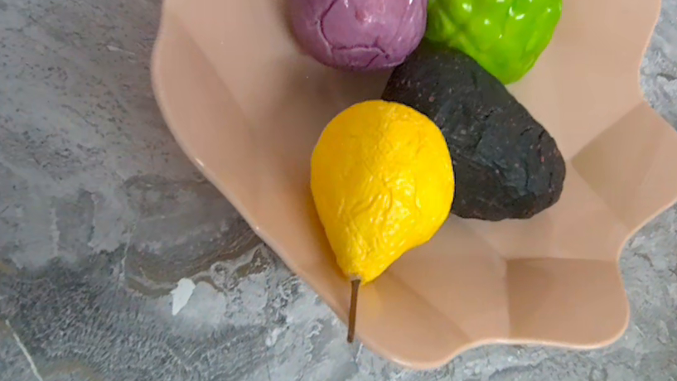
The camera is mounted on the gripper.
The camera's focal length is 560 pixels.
> quick one: does the dark bumpy avocado move right or left to get to the small yellow fruit near <382, 157>?
left
> Do you think the small yellow fruit near <382, 157> is too wide for the gripper fingers if they open to 3 inches?
nope
